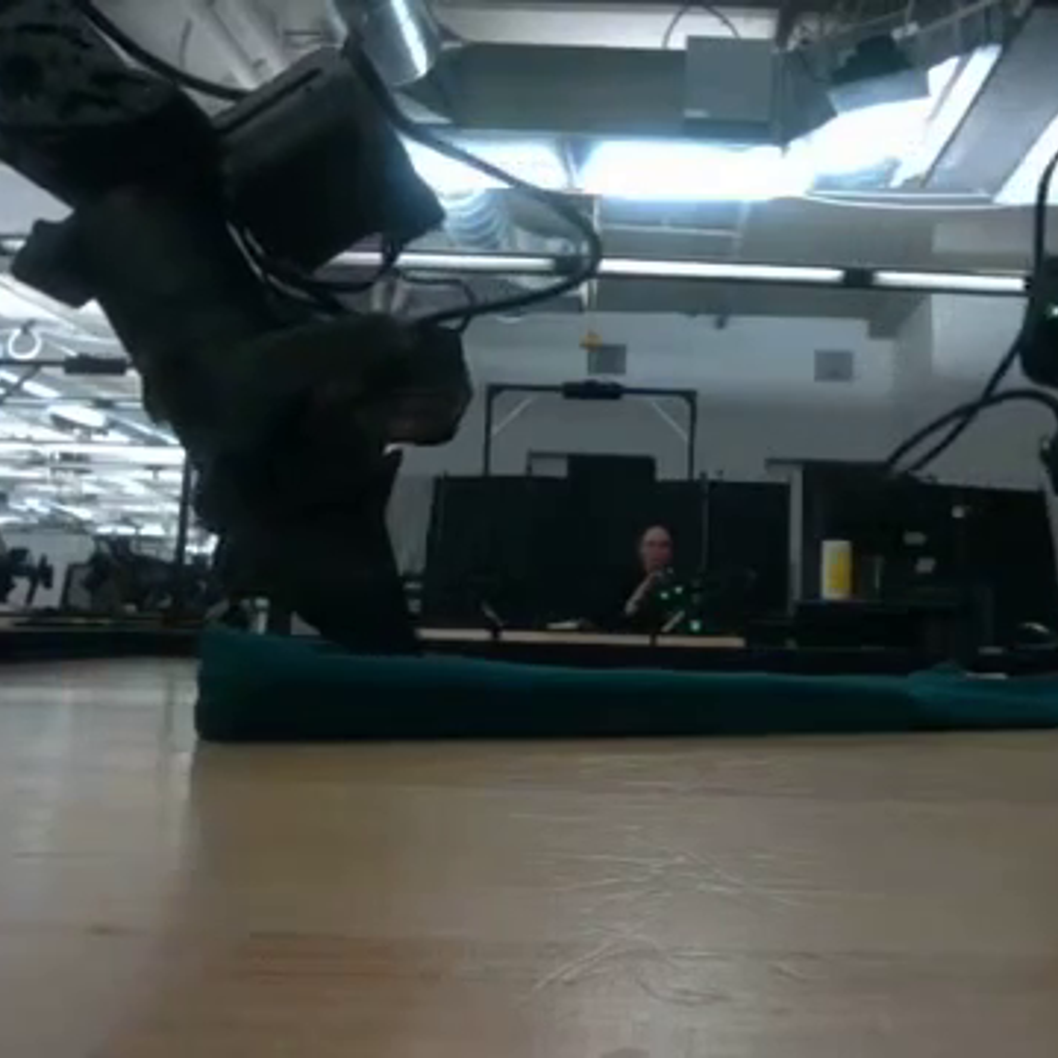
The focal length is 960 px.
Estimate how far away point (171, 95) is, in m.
0.34
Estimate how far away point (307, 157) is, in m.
0.35
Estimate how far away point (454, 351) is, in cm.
38.7
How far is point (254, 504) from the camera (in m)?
0.36
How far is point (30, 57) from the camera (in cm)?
34.2
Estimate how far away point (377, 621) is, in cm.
34.7
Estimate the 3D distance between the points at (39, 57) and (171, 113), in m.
0.05
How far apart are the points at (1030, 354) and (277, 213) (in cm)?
41.2
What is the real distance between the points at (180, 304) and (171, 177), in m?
0.06
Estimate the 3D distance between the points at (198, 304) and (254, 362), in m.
0.09
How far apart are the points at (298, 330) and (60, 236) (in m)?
0.15
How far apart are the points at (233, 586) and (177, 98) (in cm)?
18.6
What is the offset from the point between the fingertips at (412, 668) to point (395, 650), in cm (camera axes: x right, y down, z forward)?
-0.5, -0.7, -0.6
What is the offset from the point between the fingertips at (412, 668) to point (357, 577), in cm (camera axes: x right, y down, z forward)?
-1.7, -3.4, -1.0
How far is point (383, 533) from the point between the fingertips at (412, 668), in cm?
5.1
